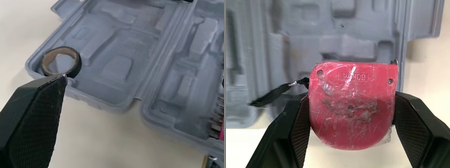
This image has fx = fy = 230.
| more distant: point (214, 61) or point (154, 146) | point (214, 61) |
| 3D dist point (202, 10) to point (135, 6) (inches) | 3.5 |
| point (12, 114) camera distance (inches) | 2.6 |
